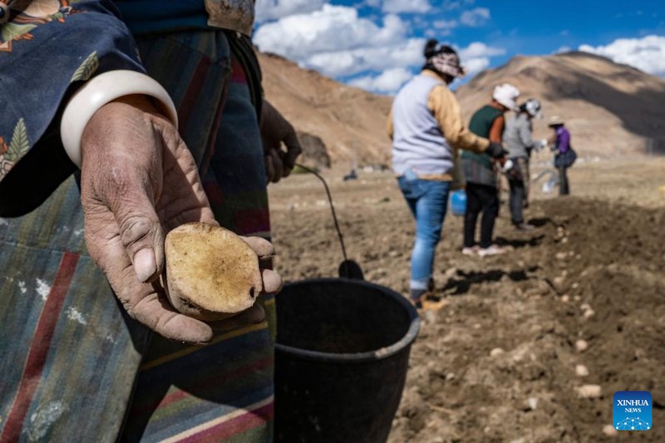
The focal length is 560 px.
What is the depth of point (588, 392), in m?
2.738
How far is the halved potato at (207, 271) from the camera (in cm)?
77.1
